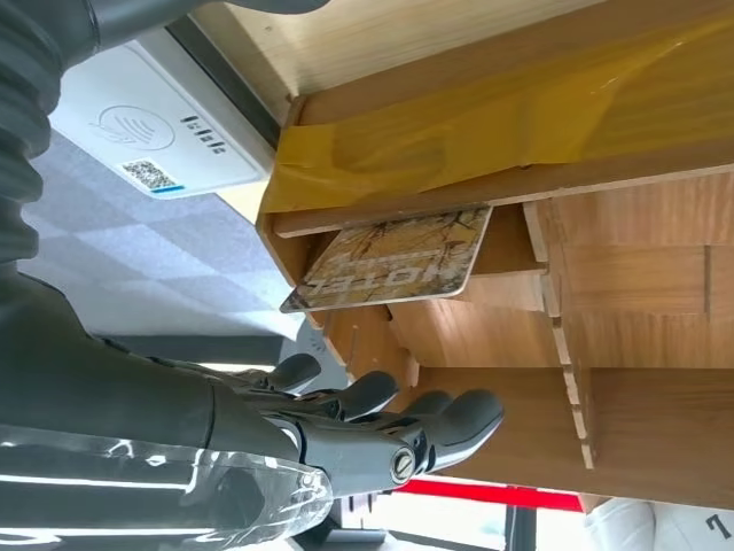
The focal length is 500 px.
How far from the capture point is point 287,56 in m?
0.204

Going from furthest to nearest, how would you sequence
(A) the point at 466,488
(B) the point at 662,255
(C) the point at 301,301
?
(A) the point at 466,488 > (B) the point at 662,255 > (C) the point at 301,301

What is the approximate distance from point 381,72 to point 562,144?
90 mm

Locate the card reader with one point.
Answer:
[157,121]

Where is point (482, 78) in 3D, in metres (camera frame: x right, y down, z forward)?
(0.041, -0.069, 0.174)

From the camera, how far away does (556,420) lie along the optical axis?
0.251 metres

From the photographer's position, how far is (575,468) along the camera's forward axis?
0.238 meters

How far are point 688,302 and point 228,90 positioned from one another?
7.93 inches

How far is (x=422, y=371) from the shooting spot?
0.300m

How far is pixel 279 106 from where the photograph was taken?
22.6cm

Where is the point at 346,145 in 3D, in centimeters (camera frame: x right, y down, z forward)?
(-0.8, -5.1, 19.3)

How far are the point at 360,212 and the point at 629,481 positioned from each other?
0.583ft

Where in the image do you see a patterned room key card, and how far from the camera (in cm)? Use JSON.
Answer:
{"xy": [395, 260], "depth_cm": 14.3}

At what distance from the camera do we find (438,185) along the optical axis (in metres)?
0.162

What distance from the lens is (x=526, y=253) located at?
0.543 ft

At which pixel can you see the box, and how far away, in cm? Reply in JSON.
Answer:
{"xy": [687, 380], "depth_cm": 23.2}

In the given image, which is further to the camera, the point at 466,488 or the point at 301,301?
the point at 466,488

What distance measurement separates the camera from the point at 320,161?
19.5cm

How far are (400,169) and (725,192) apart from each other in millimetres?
101

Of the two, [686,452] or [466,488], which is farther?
[466,488]
